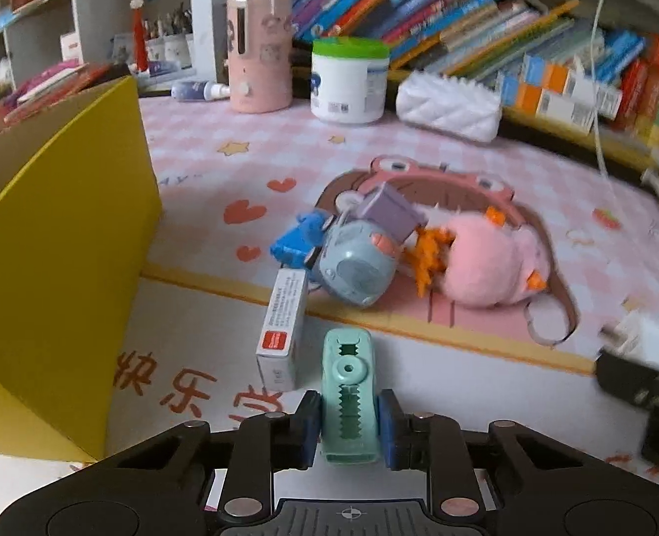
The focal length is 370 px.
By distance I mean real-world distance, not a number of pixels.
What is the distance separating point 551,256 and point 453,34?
15.40 inches

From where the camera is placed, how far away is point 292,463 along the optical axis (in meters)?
0.092

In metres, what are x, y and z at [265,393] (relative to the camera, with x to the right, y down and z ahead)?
(-0.033, 0.061, 0.174)

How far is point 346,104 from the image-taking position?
0.402 m

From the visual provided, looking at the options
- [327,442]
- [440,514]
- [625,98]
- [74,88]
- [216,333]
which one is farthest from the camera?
[74,88]

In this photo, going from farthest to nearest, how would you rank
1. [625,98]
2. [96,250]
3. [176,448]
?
1. [625,98]
2. [96,250]
3. [176,448]

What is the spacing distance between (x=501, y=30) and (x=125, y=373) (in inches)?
23.30

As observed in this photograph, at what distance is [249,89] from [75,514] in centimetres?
47.7

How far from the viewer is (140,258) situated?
0.239 metres

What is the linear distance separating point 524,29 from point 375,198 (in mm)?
446

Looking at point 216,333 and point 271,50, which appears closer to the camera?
point 216,333

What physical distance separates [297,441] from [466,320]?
14.9cm

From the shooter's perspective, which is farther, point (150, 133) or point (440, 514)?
point (150, 133)

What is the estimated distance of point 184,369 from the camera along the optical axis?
0.182 meters

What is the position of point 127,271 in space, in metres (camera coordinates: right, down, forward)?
(-0.130, -0.001, 0.214)

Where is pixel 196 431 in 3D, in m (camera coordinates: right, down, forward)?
(-0.036, 0.042, 0.086)

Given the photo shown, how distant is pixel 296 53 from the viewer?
50.0cm

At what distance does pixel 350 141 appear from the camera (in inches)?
15.30

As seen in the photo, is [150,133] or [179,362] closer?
[179,362]

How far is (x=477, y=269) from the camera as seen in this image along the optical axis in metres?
0.193

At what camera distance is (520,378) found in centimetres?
18.1

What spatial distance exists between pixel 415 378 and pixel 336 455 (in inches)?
2.75

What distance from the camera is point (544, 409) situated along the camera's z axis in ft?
0.543
